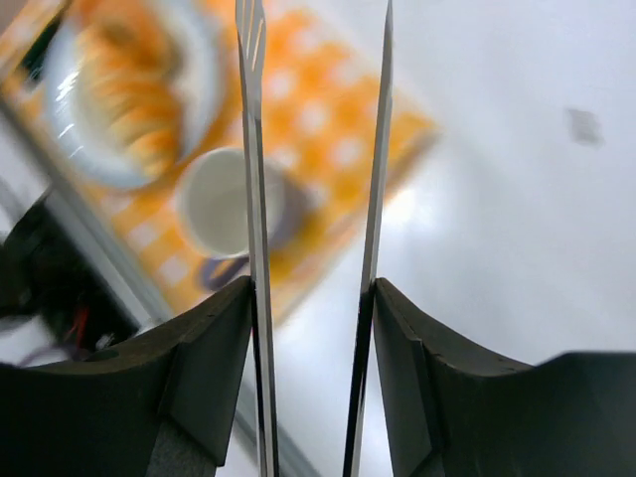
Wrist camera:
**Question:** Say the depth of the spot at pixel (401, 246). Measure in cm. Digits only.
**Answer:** 35.5

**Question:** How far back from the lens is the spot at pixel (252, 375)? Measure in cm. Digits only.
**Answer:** 39.0

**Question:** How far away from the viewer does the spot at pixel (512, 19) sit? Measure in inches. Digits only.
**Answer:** 13.2

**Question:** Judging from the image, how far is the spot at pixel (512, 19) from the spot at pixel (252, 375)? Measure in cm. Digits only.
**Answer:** 40.7

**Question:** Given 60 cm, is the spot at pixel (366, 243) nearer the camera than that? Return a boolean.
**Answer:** true

